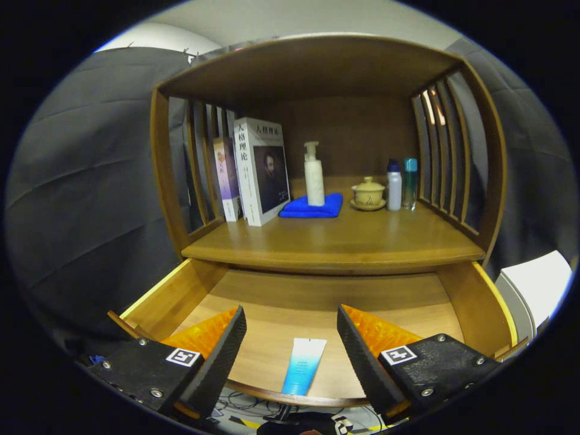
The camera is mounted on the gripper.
> Hey, which is nearer the camera, the worktop near (332, 241) or pixel (169, 240)?
[A] pixel (169, 240)
[B] the worktop near (332, 241)
B
> Q: distance between the worktop near (332, 241) and pixel (409, 308)?
[A] 0.194 m
[B] 0.114 m
A
> Depth to pixel (330, 303), please.
[A] 0.306 m
[B] 0.148 m
A
> Could you estimate how far pixel (221, 277) is from the camera?
[A] 0.607 m
[B] 0.408 m
[C] 0.274 m
B
> Is pixel (409, 308) or is pixel (256, 287) the farther one from the camera?
[A] pixel (409, 308)
[B] pixel (256, 287)
B
